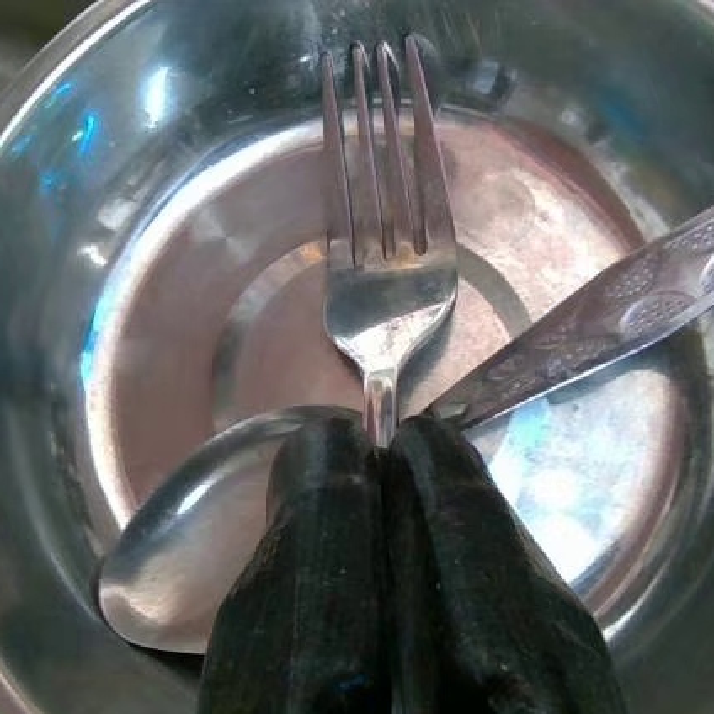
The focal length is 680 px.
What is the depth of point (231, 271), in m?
0.148
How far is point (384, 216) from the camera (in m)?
0.137
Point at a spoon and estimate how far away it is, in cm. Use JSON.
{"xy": [177, 564], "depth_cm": 12.2}
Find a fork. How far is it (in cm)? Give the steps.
Position in the image: (383, 253)
Edges: (327, 242), (455, 240)
Apparent span = √((455 − 327)² + (242 − 240)²) = 128 px
Actual span ≈ 2.6 cm
Distance from the camera = focal length × actual span ÷ apparent span = 680 × 2.6 ÷ 128 = 13.8 cm
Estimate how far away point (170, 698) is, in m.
0.109
